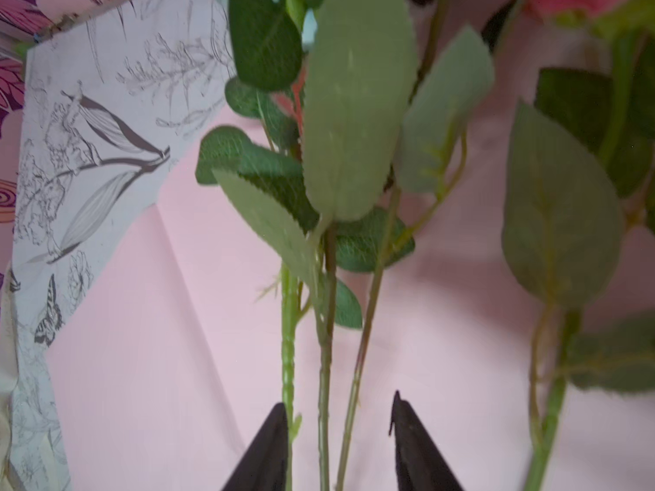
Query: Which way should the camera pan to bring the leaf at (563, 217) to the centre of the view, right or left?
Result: right
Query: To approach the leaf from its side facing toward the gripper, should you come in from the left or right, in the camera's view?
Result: left
